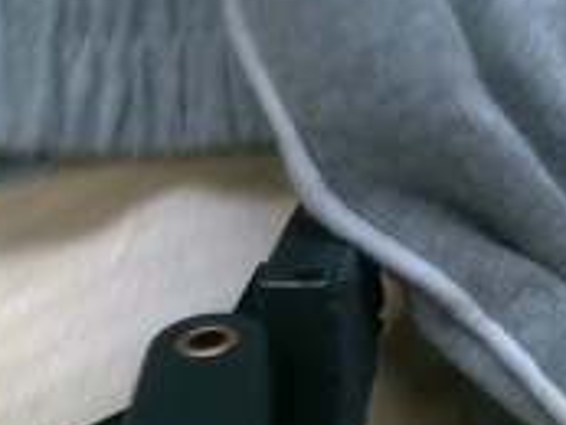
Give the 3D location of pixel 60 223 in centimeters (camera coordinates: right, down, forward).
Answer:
(-3.7, 0.2, 13.2)

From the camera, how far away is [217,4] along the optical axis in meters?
0.12

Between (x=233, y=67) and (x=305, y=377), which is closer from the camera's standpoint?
(x=305, y=377)

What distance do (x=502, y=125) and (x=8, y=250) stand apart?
8.8cm

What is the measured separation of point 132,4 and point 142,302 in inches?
1.87

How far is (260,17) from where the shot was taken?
85 mm

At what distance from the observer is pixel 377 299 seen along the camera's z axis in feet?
0.30

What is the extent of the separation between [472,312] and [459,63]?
0.03 metres

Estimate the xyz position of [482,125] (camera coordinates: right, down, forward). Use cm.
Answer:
(2.3, -1.0, 8.0)

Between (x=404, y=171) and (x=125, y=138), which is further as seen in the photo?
(x=125, y=138)

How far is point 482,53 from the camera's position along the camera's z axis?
0.304ft

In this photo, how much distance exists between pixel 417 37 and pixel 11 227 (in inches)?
3.28

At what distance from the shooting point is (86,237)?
0.13 m

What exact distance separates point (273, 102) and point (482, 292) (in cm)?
3.4

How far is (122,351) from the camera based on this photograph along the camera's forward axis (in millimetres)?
121

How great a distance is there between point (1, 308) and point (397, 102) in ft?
0.26

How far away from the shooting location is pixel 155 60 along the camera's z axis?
113 millimetres

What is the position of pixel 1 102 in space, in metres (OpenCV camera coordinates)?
(-0.038, -0.016, 0.109)

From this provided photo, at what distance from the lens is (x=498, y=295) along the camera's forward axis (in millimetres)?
81

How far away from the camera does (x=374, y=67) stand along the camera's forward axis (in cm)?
8.0
